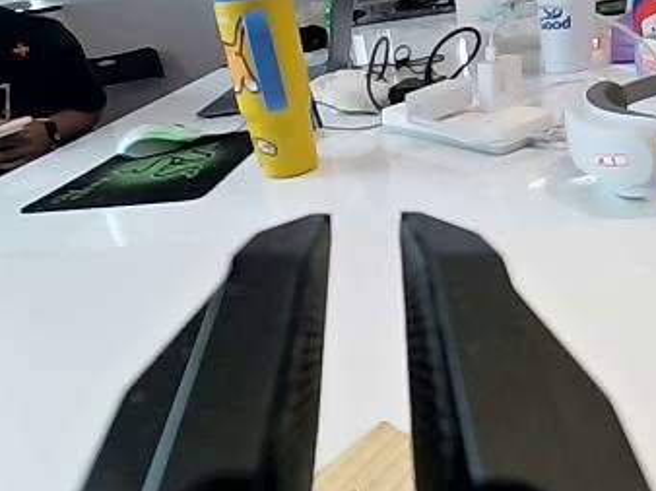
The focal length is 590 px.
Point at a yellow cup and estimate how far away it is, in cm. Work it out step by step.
Location: (255, 14)
Edges: (234, 86), (305, 72)
Size in the image = sqrt((305 - 234)^2 + (86 - 72)^2) = 72 px
Actual size ≈ 7.7 cm
Distance = focal length * actual size / size in the image = 590 * 7.7 / 72 = 63.1 cm
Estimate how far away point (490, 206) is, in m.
0.499
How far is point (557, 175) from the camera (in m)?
0.538
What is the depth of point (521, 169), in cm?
56.4
